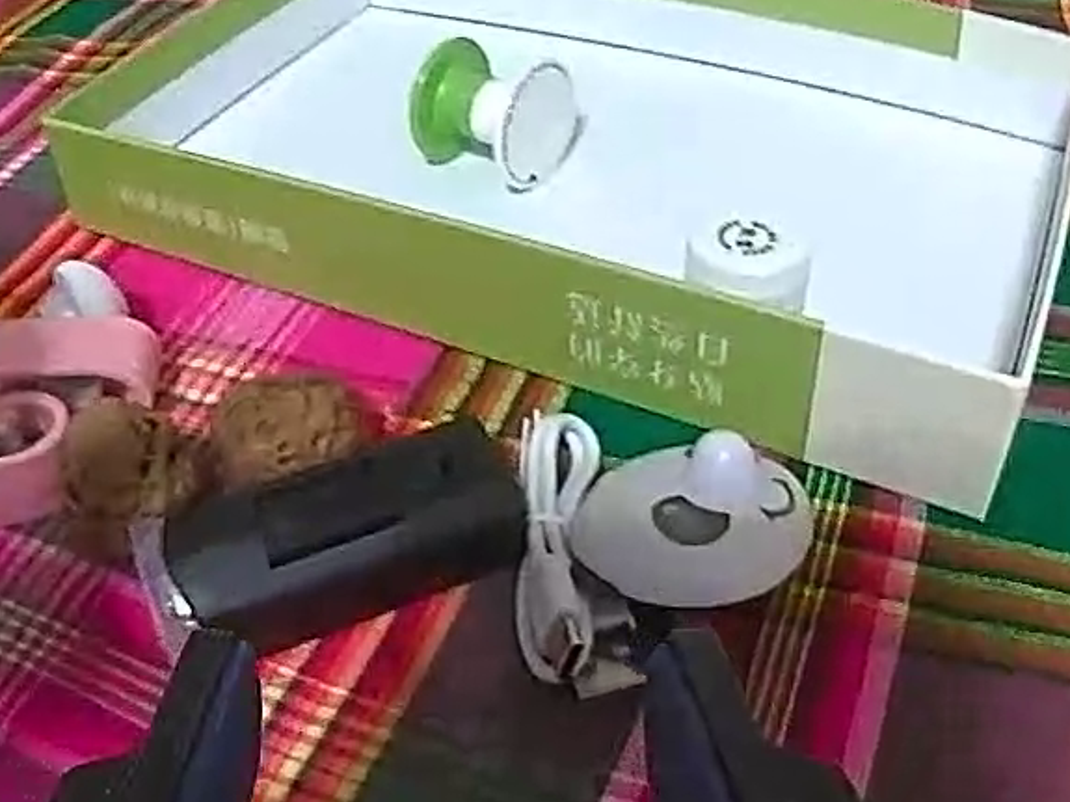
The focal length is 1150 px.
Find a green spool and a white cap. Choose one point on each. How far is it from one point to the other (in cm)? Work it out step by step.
Green spool: pixel (488, 106), depth ≈ 28.2 cm
White cap: pixel (749, 255), depth ≈ 23.1 cm
Offset in the image plane ≈ 6.7 cm
Depth offset = 28.2 - 23.1 = 5.1 cm
Distance = √(offset in the image plane² + depth offset²) = √(6.7² + 5.1²) = 8.4 cm
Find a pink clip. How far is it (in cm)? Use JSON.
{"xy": [23, 414], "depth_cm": 22.7}
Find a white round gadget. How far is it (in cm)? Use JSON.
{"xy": [693, 534], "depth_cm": 17.5}
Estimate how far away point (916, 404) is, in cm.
18.9
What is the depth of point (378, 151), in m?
0.31
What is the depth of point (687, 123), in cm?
30.7
